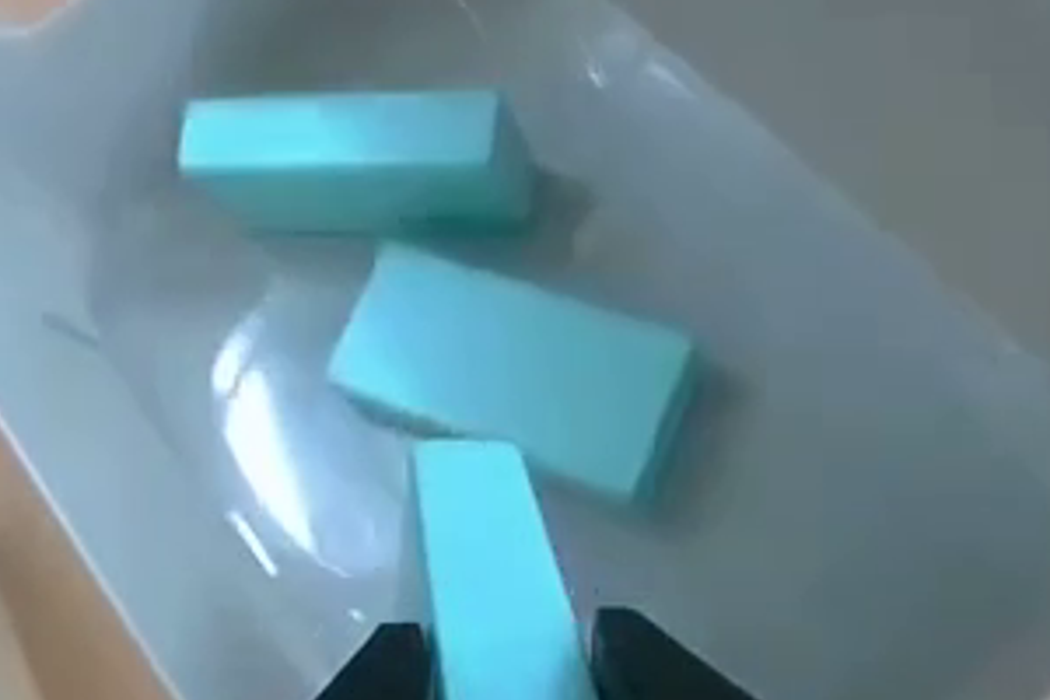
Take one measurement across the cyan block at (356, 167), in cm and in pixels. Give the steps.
Physical span ≈ 2.6 cm
Opposite edges: (355, 97), (358, 234)
Span in pixels = √((358 − 355)² + (234 − 97)²) = 137 px
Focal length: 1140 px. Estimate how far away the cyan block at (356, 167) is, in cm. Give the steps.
Depth = focal length × physical span / span in pixels = 1140 × 2.6 / 137 = 21.6 cm
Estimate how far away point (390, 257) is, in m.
0.21
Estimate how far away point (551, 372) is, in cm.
19.2
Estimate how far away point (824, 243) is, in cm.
19.5
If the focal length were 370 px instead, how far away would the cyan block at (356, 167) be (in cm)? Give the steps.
Depth = focal length × physical span / span in pixels = 370 × 2.6 / 137 = 7.0 cm
